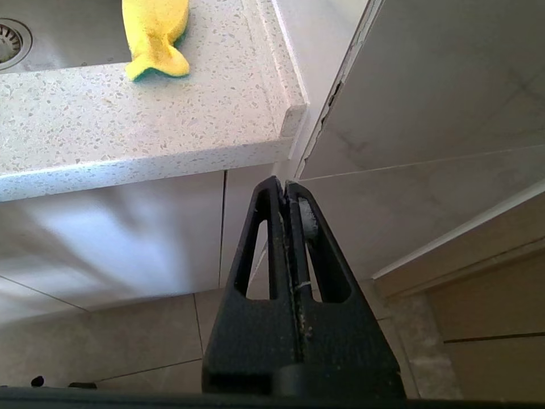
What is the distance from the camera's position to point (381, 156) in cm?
35.0

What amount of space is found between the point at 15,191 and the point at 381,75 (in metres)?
0.29

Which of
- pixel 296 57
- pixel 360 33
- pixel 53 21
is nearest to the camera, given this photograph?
pixel 360 33

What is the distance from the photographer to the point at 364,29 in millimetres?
193

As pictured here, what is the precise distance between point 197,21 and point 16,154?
0.20 meters

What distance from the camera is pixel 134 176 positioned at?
304mm

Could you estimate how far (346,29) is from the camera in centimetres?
20.3

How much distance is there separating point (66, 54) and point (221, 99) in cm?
39.5

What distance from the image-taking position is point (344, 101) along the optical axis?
24.8 cm

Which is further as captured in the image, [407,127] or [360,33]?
[407,127]

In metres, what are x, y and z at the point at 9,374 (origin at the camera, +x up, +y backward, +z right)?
(-0.502, -1.010, -0.779)

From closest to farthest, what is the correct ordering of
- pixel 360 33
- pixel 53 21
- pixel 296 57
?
pixel 360 33 < pixel 296 57 < pixel 53 21

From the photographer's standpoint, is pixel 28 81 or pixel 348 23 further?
pixel 28 81

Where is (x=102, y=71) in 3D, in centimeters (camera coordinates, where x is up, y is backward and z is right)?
(11.7, -30.9, -15.0)

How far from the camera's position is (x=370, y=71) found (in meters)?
0.23

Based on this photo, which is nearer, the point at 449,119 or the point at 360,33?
the point at 360,33

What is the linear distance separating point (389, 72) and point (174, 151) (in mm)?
169

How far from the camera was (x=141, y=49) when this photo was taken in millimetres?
300

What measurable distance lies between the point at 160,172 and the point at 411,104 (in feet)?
0.68

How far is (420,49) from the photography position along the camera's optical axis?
0.713 ft

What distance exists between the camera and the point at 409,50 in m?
0.22

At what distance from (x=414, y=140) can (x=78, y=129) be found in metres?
0.29

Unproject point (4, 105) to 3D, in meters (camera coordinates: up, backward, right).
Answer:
(0.081, -0.282, -0.221)
